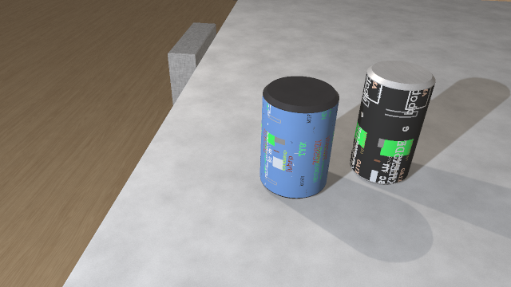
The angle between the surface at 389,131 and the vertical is 0°.
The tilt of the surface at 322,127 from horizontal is 90°.
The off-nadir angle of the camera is 56°.
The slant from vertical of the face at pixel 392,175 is 0°.
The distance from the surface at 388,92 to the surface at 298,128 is 3.7 inches.
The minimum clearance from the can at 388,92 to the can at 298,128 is 1.3 inches.
